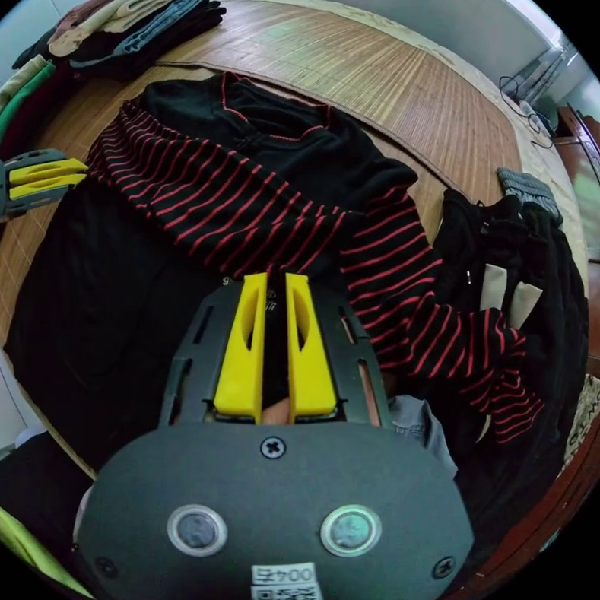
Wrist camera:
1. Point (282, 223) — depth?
0.164 metres
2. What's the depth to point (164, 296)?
0.168 metres
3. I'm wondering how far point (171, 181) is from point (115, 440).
0.292 metres
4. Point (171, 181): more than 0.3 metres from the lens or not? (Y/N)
N
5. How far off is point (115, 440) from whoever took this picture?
0.149 metres
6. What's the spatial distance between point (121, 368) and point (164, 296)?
0.091 metres
